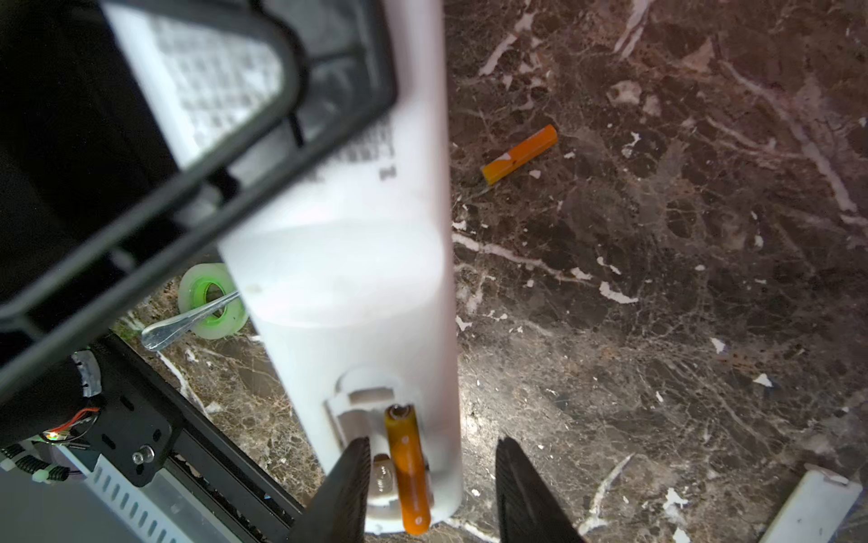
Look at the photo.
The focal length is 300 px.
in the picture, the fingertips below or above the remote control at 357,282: below
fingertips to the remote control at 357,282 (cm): 6
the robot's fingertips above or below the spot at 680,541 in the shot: above
